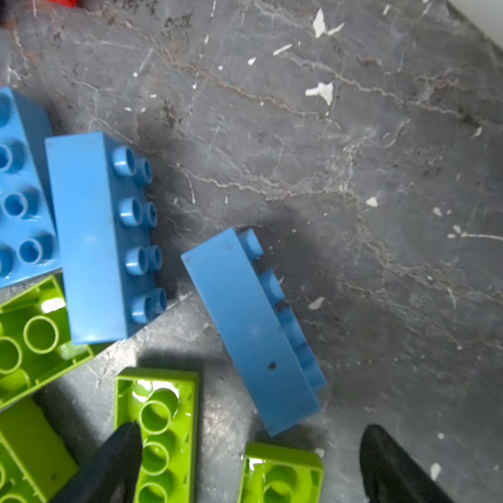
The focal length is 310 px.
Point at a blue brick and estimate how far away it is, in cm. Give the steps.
Location: (249, 329)
Edge pixels: (213, 237), (304, 419)
Size in the image = sqrt((304 - 213)**2 + (419 - 237)**2) = 203 px
Actual size ~ 6.5 cm
Distance = focal length * actual size / size in the image = 310 * 6.5 / 203 = 9.9 cm
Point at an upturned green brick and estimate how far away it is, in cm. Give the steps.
Location: (279, 488)
Edge pixels: (240, 488), (319, 500)
Size in the image = sqrt((319 - 240)**2 + (500 - 488)**2) = 80 px
Actual size ~ 3.2 cm
Distance = focal length * actual size / size in the image = 310 * 3.2 / 80 = 12.4 cm
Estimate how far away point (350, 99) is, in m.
0.124
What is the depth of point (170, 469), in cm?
13.1
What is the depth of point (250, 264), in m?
0.103
